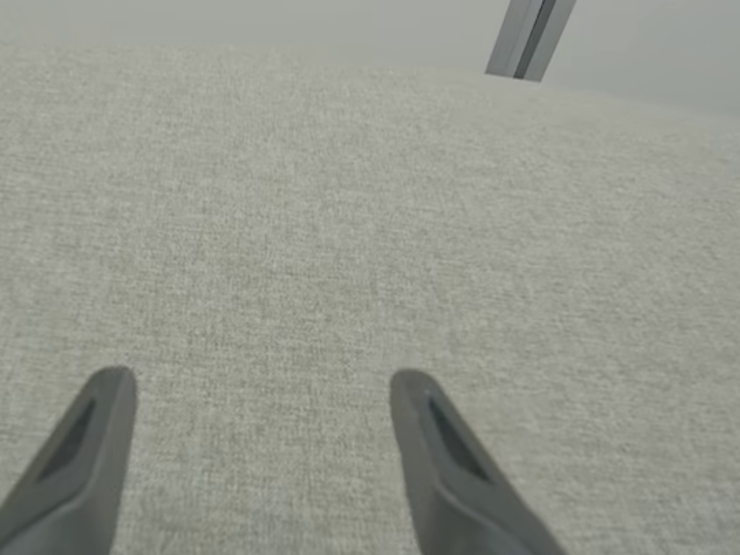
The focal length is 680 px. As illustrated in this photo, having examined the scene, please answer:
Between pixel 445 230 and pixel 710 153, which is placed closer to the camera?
pixel 445 230

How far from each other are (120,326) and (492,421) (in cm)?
9.7

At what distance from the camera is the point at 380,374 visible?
17.3 centimetres

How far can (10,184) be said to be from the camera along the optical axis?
20.4 cm

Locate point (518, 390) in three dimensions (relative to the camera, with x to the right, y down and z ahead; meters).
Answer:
(0.038, 0.030, 0.179)

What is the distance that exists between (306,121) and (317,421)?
157mm

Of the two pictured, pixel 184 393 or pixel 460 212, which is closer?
pixel 184 393

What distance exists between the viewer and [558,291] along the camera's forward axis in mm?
215

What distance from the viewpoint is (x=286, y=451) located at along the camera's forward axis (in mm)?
149

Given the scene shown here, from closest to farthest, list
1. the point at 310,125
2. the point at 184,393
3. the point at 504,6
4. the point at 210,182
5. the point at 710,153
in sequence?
the point at 184,393 < the point at 210,182 < the point at 310,125 < the point at 710,153 < the point at 504,6

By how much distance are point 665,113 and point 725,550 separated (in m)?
0.262

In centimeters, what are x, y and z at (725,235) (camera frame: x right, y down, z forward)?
(13.0, -1.5, 26.7)

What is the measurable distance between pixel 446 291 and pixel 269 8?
0.510 metres

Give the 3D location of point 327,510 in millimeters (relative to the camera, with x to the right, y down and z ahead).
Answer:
(-9, 49, 139)

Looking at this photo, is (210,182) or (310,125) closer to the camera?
(210,182)

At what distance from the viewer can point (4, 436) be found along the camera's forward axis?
13.5 cm

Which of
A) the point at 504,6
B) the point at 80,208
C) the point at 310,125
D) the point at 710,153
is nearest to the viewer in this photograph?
the point at 80,208

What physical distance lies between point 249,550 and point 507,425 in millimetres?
72

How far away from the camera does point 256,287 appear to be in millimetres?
189

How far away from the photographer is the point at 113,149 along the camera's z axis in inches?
9.16

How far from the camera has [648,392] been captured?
0.188m

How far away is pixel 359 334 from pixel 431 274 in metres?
0.038

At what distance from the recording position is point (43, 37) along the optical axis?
1.005ft
